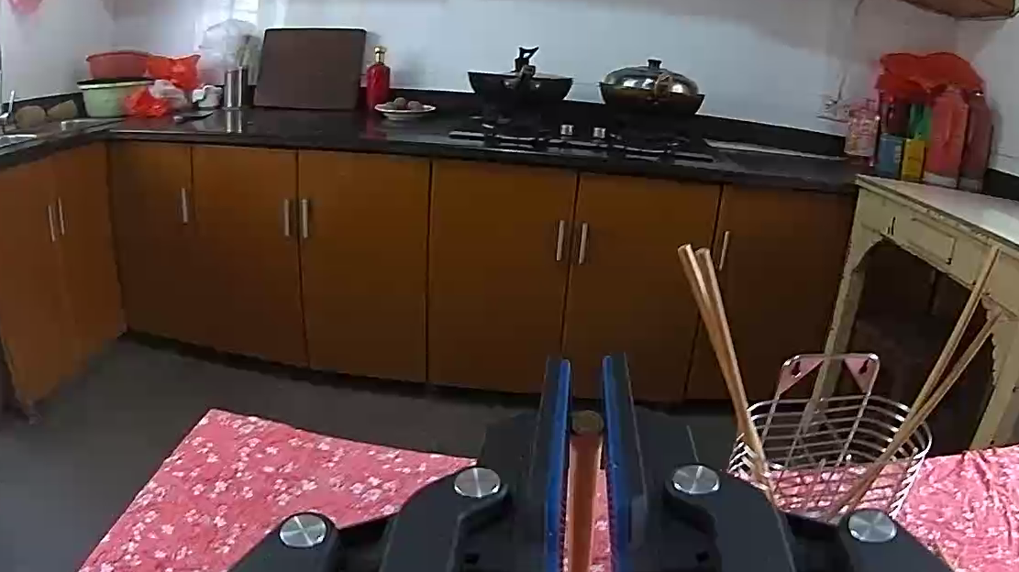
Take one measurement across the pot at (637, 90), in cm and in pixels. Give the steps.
Physical size ≈ 28.0 cm
Edges: (601, 82), (698, 89)
Size in the image = √((698 - 601)² + (89 - 82)²) = 97 px
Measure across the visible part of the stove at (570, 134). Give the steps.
Physical size ≈ 78.7 cm
Edges: (458, 127), (706, 143)
Size in the image = √((706 - 458)² + (143 - 127)²) = 249 px
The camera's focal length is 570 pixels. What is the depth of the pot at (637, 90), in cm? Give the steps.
Distance from the camera = focal length · physical size / size in the image = 570 · 28.0 / 97 = 164.5 cm
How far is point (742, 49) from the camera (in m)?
1.888
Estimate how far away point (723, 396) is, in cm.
162.3
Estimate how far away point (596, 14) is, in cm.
183.0
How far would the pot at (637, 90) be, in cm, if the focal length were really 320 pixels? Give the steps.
Distance from the camera = focal length · physical size / size in the image = 320 · 28.0 / 97 = 92.4 cm
